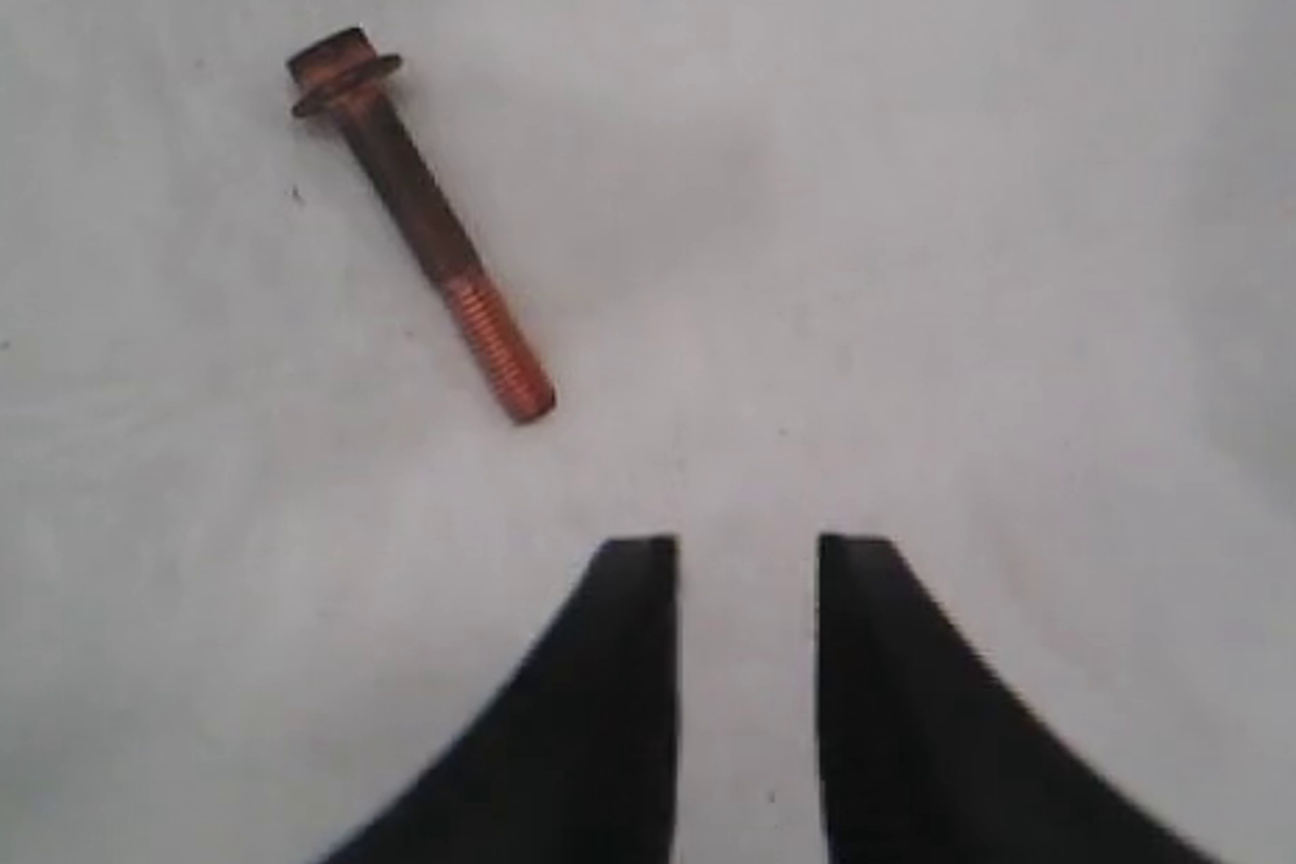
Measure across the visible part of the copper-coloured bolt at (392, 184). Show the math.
Real span ≈ 6.7 cm
Edges: (324, 39), (489, 389)
Span in pixels = √((489 − 324)² + (389 − 39)²) = 387 px
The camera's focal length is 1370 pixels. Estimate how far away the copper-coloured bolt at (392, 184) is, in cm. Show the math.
Depth = focal length × real span / span in pixels = 1370 × 6.7 / 387 = 23.7 cm
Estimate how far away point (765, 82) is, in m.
0.285
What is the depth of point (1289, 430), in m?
0.339
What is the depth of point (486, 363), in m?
0.244
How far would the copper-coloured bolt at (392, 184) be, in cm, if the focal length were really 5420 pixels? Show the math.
Depth = focal length × real span / span in pixels = 5420 × 6.7 / 387 = 93.8 cm
